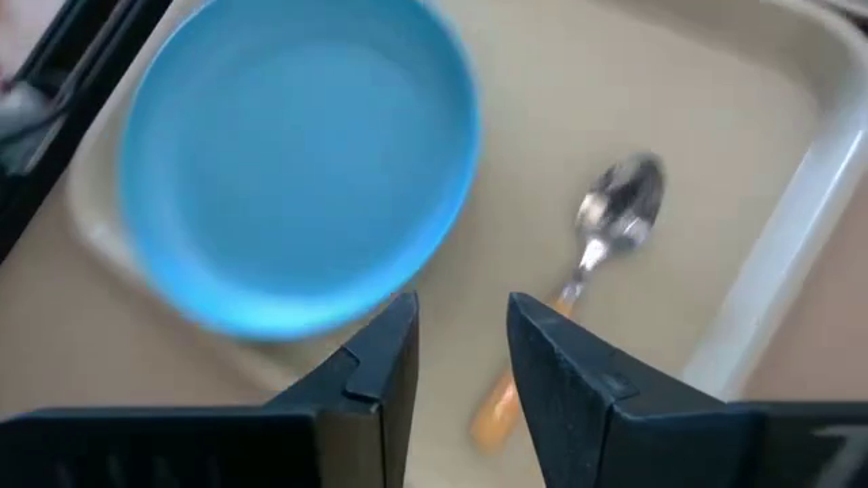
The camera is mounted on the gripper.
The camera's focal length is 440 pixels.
sideways move needed to align with the textured cream tray at x=712, y=82 in millimetres? right by 170 mm
sideways move needed to align with the slim orange handle at x=495, y=419 in millimetres? right by 29 mm
sideways move needed to align with the spoon at x=619, y=208 in millimetres? right by 105 mm
